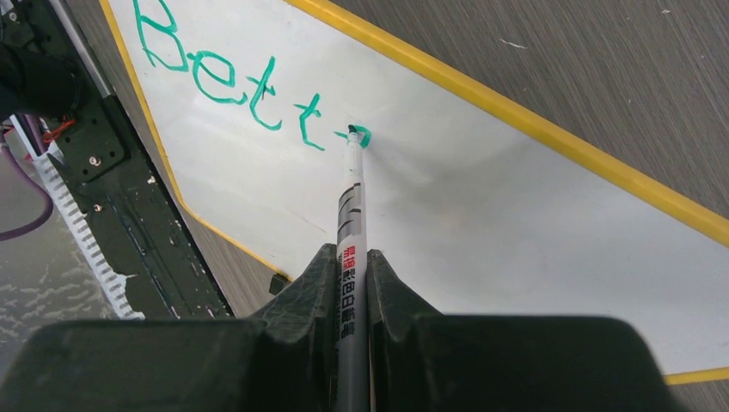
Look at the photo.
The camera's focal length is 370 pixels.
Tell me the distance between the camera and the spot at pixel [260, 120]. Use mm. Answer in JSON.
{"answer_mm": 200}

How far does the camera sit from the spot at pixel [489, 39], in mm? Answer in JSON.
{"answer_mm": 335}

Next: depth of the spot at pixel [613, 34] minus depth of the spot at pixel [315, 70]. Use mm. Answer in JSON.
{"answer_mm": 165}

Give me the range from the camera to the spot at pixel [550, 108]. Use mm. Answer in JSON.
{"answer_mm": 333}

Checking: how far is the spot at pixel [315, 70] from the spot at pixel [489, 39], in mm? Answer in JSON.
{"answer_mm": 246}

